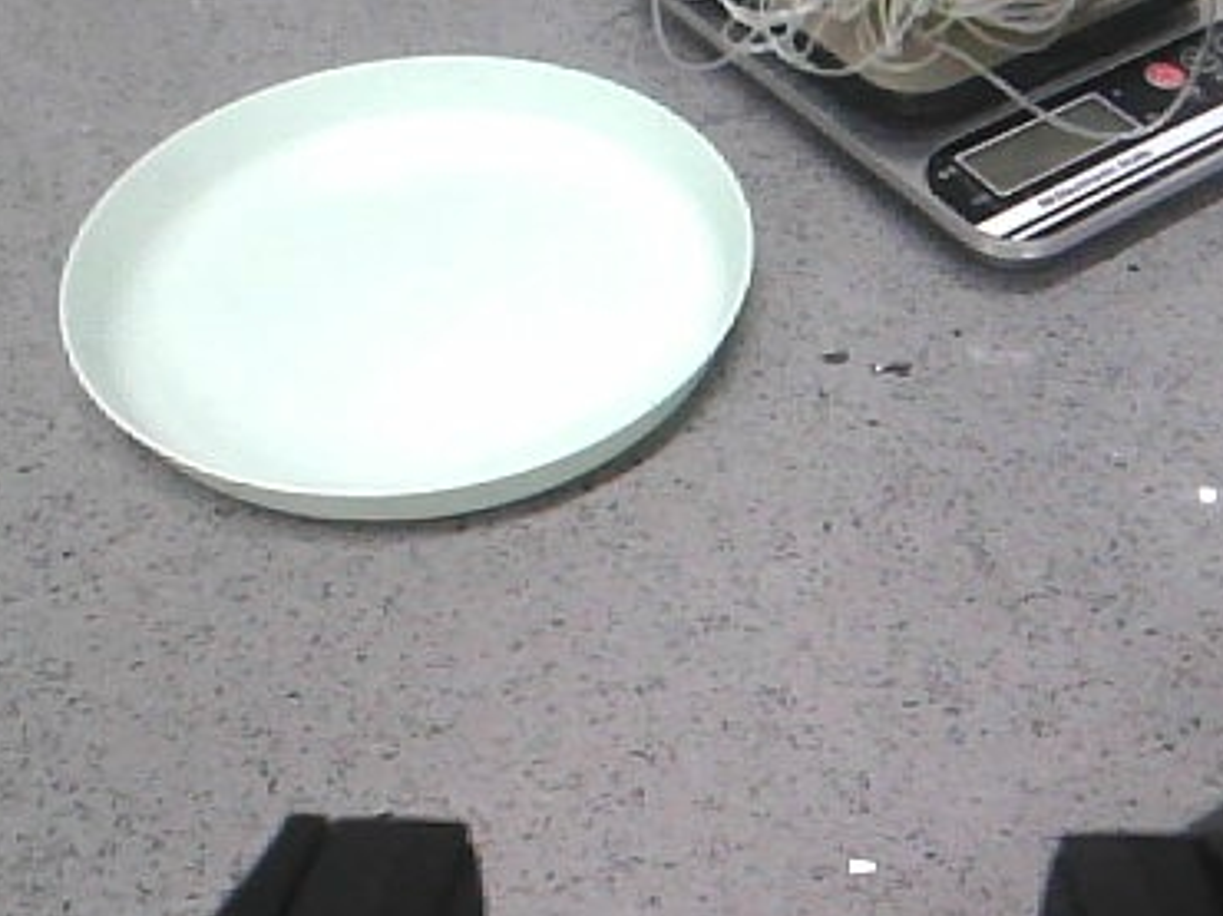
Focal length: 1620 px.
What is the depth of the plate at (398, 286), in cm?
42.6
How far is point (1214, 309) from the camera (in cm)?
45.3
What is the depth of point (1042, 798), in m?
0.350
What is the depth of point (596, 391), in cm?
42.6
